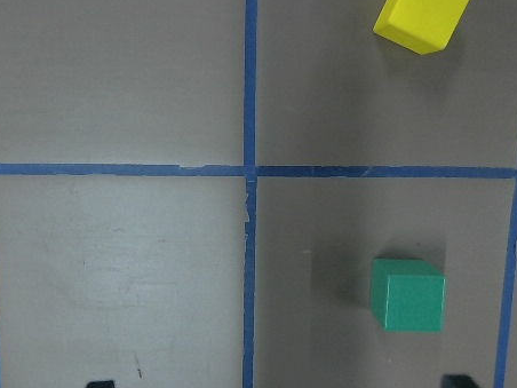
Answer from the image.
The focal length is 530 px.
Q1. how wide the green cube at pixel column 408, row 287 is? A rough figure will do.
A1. I'd put it at 6cm.

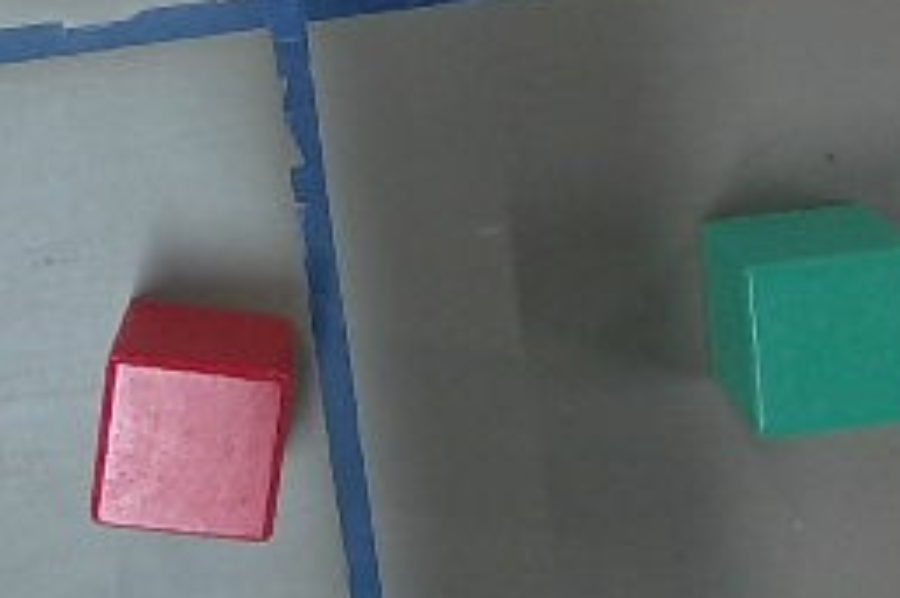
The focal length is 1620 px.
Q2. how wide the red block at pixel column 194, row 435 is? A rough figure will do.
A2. I'd put it at 5cm.

